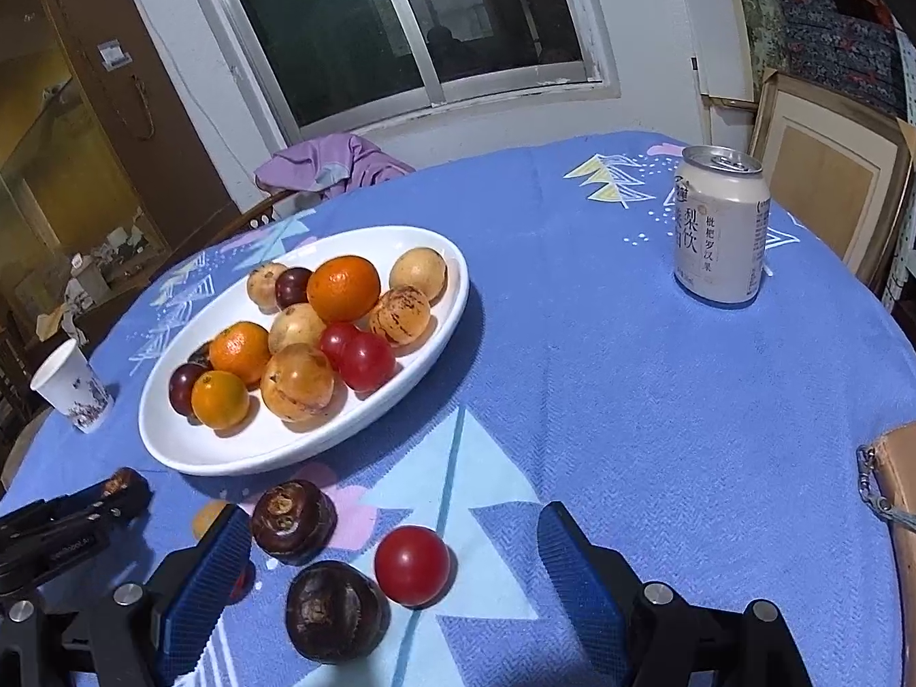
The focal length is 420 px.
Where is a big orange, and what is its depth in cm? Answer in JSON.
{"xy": [346, 286], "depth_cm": 24.2}
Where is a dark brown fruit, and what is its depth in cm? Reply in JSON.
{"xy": [338, 612], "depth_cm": 14.2}
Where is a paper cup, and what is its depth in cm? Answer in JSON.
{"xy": [66, 382], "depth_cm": 32.0}
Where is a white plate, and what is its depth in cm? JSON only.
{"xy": [175, 443], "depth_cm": 25.0}
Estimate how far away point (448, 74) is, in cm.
105.7
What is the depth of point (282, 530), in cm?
17.9
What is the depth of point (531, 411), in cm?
20.4
